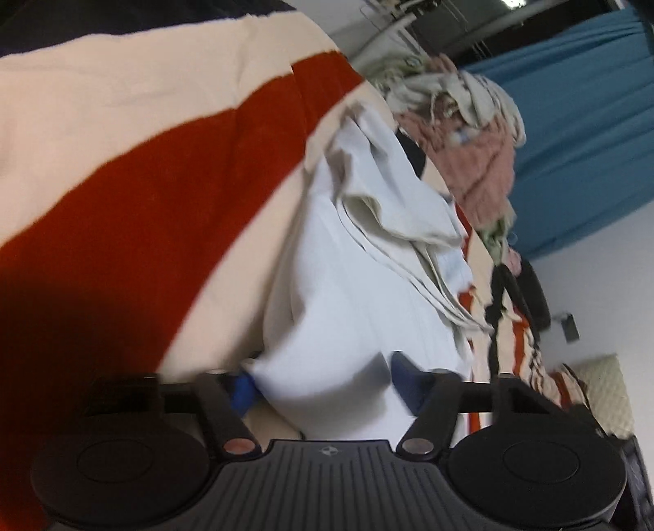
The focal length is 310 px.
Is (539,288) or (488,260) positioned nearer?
(488,260)

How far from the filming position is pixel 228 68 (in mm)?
207

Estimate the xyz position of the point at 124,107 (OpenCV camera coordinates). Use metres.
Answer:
(-0.119, -0.103, 0.123)

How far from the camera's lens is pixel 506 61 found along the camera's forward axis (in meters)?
1.017

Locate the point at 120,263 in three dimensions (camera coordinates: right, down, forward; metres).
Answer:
(-0.093, -0.010, 0.111)

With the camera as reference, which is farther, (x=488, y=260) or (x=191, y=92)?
(x=488, y=260)

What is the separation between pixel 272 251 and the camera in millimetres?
181

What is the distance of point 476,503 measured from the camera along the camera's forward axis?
42 mm

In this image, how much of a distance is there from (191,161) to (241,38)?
20.5 centimetres

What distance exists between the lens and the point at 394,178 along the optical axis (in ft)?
1.051

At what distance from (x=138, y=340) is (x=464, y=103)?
1257 mm

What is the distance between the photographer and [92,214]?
103 millimetres

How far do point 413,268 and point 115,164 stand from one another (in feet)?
0.726

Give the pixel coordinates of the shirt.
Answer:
(348, 327)

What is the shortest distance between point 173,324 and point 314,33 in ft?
1.754

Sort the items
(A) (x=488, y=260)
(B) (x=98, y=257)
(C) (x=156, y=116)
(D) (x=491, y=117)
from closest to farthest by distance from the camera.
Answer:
(B) (x=98, y=257)
(C) (x=156, y=116)
(A) (x=488, y=260)
(D) (x=491, y=117)

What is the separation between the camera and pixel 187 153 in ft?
0.505

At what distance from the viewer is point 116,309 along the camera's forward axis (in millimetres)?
107
